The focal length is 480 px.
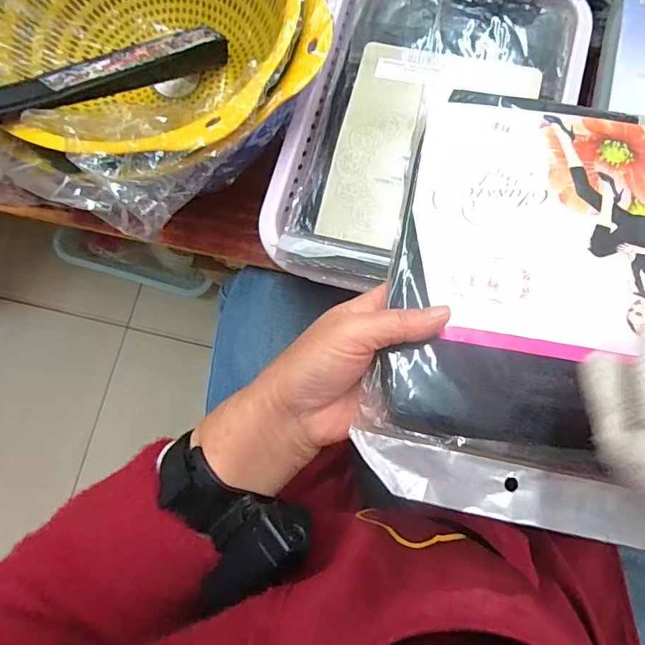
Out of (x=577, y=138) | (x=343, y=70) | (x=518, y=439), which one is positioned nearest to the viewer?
(x=518, y=439)

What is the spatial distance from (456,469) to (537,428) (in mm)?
50

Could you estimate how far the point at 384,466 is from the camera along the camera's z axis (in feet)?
0.860

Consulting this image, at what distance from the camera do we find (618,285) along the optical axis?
0.274 meters

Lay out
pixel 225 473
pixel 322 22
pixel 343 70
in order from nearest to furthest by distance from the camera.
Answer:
pixel 225 473 < pixel 322 22 < pixel 343 70

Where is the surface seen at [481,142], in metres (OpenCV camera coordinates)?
(0.112, -0.126, 0.316)

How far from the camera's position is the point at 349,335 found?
25.3 centimetres

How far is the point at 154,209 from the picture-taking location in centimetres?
34.3

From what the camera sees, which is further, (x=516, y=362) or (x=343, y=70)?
(x=343, y=70)

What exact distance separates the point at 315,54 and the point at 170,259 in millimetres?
623

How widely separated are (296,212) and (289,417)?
0.179 m

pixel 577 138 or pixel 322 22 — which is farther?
pixel 322 22

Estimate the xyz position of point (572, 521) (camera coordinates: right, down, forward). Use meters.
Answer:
(0.135, 0.107, 0.245)

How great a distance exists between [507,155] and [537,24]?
0.162 meters

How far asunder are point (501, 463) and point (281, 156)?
282 millimetres

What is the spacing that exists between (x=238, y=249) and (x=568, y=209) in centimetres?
29.0

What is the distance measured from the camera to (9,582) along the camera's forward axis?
0.287 m

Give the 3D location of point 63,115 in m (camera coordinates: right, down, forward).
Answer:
(-0.173, -0.141, 0.343)

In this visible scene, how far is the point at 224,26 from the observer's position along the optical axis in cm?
45.1

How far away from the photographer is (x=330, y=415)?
0.273 meters

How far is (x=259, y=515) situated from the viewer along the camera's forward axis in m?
0.266

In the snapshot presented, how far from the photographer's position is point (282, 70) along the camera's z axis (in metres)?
0.337

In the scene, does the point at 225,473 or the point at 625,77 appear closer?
the point at 225,473
